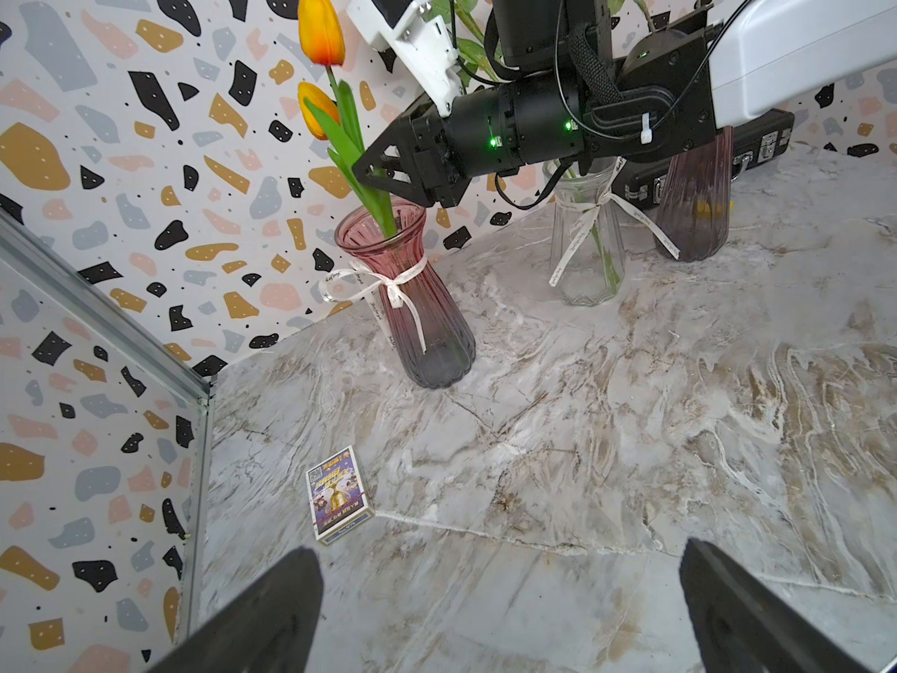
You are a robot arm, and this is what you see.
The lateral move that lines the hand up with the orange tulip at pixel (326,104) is 14.7 centimeters left.
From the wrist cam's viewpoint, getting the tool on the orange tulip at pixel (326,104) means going up.
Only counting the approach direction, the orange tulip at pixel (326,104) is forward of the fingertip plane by 30.9 centimeters.
